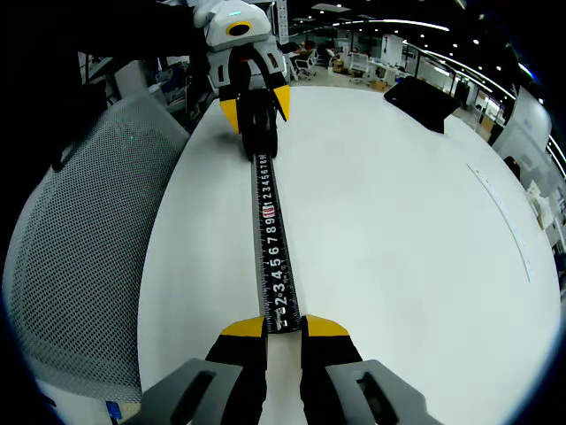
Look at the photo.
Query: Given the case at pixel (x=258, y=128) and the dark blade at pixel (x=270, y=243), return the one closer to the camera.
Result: dark blade
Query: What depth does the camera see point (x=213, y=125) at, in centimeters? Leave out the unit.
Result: 31.8
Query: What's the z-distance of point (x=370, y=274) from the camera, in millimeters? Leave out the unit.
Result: 141
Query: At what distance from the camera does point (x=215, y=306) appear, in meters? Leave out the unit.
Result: 0.130
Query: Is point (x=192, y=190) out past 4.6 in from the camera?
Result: yep
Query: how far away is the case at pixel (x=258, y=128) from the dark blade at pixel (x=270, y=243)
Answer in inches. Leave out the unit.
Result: 5.8
